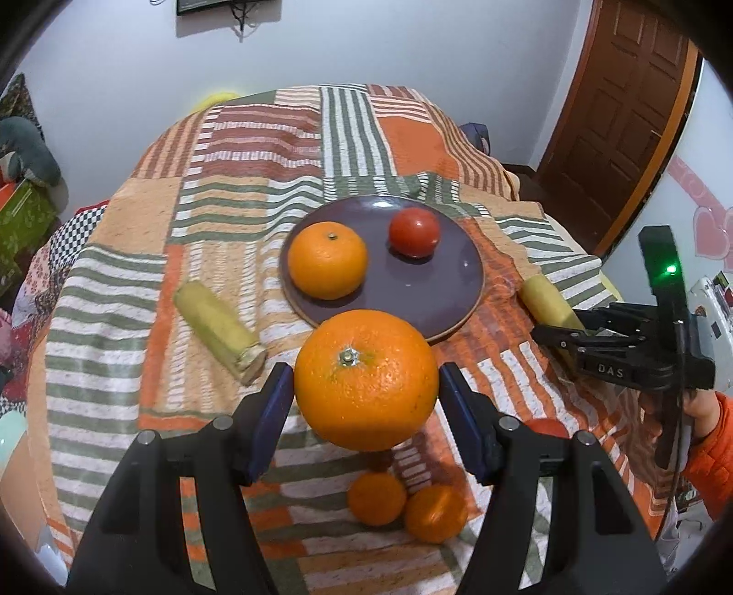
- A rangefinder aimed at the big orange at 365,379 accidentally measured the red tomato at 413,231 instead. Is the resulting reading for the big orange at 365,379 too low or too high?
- Too high.
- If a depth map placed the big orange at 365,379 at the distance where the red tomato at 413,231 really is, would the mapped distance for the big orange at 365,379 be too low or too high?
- Too high.
